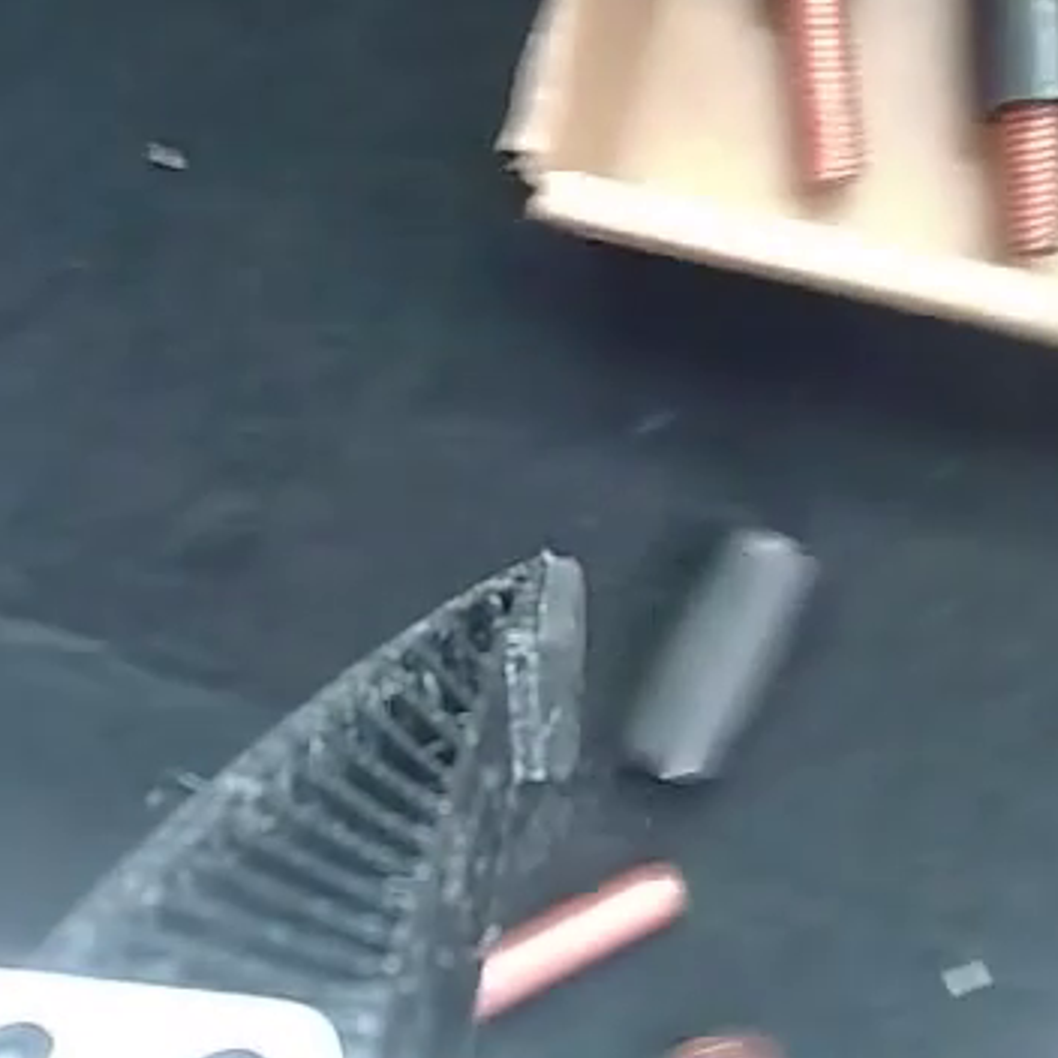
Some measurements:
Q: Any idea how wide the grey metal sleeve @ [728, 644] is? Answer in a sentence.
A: In reality, the grey metal sleeve @ [728, 644] is 1.6 cm wide.
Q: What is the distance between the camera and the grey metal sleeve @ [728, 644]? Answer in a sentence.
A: Seen from the camera, the grey metal sleeve @ [728, 644] lies at a depth of 20.3 cm.
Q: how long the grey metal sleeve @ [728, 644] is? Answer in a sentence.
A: Tip to tip, the grey metal sleeve @ [728, 644] measures about 4.1 cm.
